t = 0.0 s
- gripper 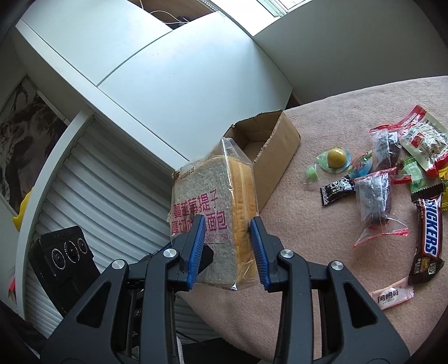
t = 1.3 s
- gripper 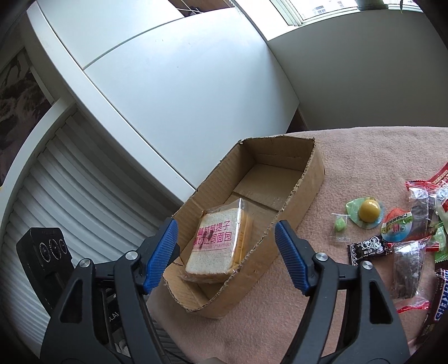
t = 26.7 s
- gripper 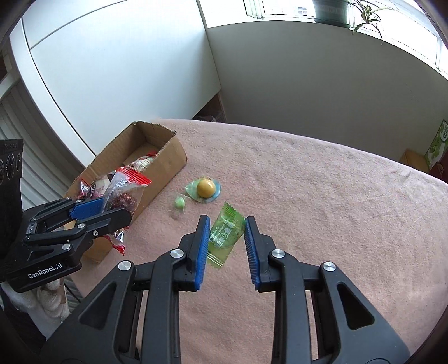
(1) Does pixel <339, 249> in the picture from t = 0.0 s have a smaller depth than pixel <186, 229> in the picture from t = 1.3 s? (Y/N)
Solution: Y
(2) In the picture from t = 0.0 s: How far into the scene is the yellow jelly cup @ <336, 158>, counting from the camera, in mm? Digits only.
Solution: 187
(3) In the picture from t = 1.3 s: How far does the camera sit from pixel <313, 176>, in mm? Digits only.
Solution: 191
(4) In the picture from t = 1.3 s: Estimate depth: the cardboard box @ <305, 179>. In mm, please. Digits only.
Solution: 176
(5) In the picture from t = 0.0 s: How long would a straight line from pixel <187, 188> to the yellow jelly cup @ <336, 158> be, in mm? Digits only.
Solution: 183
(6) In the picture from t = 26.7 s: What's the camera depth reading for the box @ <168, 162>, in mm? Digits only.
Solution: 265
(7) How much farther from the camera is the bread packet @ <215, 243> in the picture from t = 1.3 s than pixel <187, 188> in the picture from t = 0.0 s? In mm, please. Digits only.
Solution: 57
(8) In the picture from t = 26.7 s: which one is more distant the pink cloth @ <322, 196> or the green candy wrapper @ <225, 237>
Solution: pink cloth
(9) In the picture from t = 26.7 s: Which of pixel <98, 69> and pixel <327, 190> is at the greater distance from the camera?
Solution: pixel <98, 69>
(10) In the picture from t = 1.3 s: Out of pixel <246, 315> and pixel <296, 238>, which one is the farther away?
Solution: pixel <246, 315>
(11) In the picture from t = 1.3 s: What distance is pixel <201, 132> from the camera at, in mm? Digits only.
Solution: 374
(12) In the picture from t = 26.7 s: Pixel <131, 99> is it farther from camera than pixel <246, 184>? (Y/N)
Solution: Y
